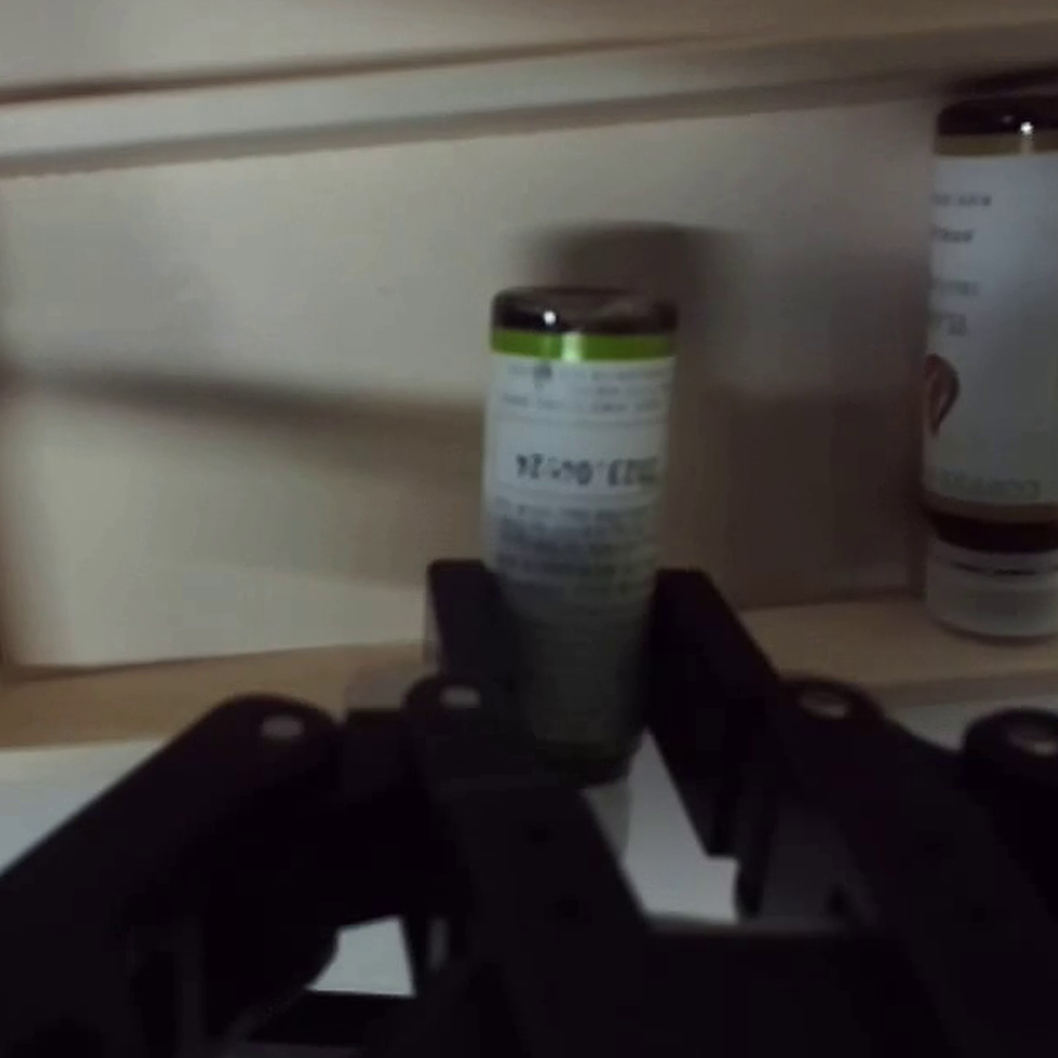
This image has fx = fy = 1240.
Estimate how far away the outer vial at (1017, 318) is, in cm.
17.7
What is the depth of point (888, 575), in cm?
20.4
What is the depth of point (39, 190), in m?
0.181
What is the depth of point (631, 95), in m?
0.174
